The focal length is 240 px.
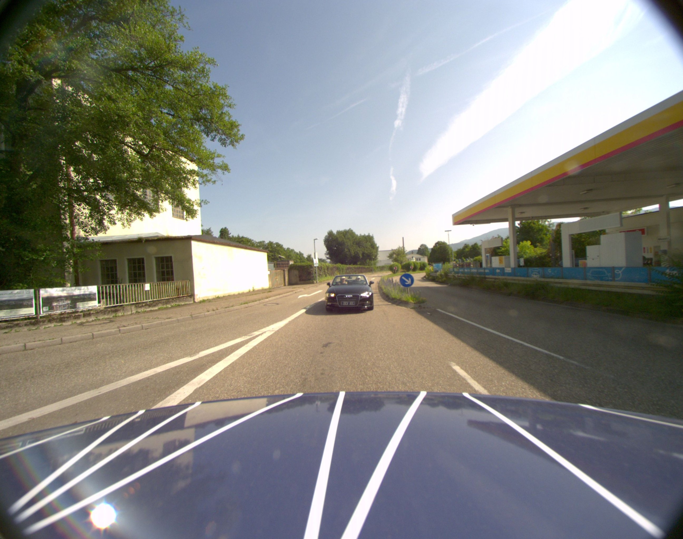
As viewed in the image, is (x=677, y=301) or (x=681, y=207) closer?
(x=677, y=301)

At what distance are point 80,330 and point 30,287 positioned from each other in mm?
3110

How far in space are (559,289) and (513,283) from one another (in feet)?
9.16

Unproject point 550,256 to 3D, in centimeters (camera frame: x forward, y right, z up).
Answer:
(2863, 2481, 185)

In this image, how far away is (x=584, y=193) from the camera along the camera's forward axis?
1183 cm

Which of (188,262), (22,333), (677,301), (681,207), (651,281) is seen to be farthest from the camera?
(681,207)

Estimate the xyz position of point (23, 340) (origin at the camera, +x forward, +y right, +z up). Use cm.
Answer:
(601, -800, -172)

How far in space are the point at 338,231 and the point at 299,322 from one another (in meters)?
64.9

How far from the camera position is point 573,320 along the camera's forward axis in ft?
22.5

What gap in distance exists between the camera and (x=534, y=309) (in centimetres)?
852

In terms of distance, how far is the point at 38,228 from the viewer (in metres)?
6.70

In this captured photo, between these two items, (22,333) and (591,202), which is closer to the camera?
(22,333)

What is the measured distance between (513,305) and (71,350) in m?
13.7

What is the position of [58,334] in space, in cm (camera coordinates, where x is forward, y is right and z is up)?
(655, -776, -171)

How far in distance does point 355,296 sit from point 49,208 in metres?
10.0

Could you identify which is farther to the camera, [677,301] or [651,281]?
[651,281]

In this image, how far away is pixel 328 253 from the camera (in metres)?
74.3

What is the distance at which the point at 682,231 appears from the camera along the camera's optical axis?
13.9m

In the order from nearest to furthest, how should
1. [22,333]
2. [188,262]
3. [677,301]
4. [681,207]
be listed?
1. [677,301]
2. [22,333]
3. [188,262]
4. [681,207]

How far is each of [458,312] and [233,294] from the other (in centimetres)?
1374

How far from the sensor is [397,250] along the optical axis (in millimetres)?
47734

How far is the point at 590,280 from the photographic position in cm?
907

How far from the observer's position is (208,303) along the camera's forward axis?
12.9 meters
